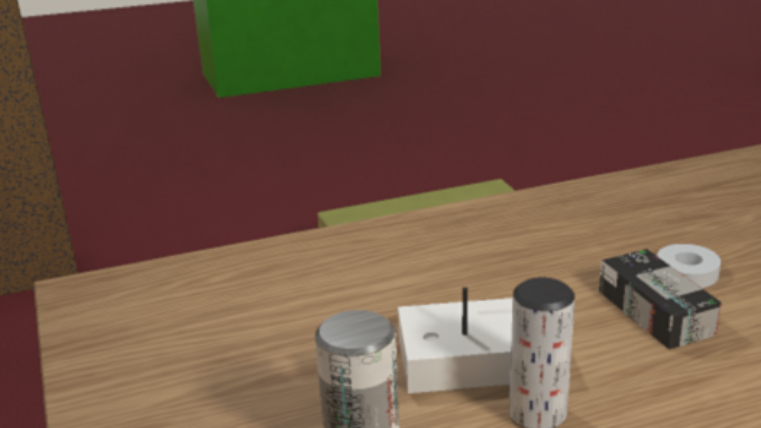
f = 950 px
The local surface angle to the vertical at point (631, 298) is 0°.
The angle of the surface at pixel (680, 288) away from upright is 90°.
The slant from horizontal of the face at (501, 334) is 0°.
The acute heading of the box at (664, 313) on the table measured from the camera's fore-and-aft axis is 21°.
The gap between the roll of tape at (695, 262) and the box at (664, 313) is 2 cm.
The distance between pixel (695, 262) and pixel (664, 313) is 18 cm.
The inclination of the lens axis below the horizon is 26°.
